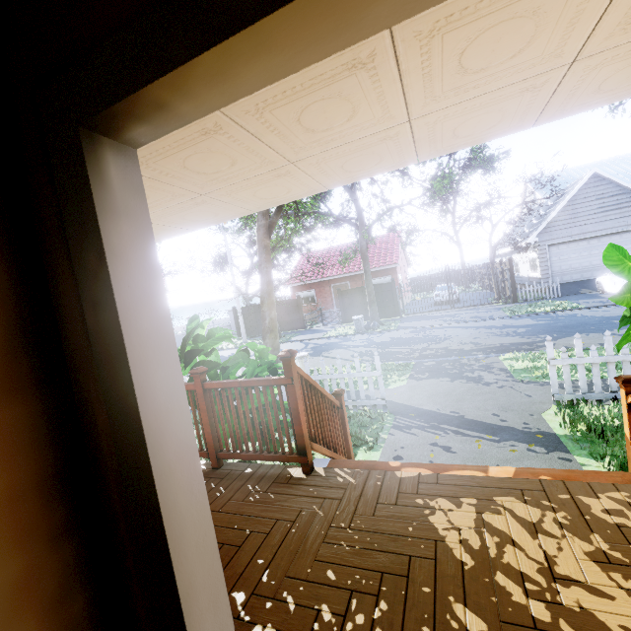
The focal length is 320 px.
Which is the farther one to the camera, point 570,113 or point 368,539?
point 570,113

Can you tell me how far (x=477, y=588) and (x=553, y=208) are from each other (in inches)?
952

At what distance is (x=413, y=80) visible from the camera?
1.89 meters

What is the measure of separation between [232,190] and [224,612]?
3.13m

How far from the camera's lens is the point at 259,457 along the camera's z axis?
3.12m

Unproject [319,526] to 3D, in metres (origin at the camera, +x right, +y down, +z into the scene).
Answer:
(0.03, 1.51, 2.26)

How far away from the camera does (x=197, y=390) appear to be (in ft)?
10.8

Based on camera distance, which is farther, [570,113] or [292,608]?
[570,113]

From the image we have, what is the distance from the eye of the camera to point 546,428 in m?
4.56

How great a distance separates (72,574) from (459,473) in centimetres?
267

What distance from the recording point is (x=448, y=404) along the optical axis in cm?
607

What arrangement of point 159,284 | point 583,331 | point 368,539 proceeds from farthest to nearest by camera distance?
point 583,331 → point 368,539 → point 159,284

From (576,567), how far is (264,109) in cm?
309

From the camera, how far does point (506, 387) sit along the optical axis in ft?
21.0

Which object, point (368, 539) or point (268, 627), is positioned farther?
point (368, 539)

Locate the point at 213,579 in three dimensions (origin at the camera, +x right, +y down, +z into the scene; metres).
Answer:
(-0.29, 0.75, 0.90)

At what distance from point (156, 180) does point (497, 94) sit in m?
2.68

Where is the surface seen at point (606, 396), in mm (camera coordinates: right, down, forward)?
(4495, 1255, 4867)

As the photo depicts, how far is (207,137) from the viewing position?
2121mm

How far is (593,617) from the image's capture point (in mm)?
1420

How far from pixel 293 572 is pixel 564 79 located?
3.69 m

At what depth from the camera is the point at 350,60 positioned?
1636 millimetres

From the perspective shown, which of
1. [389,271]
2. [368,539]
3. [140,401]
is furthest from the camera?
[389,271]
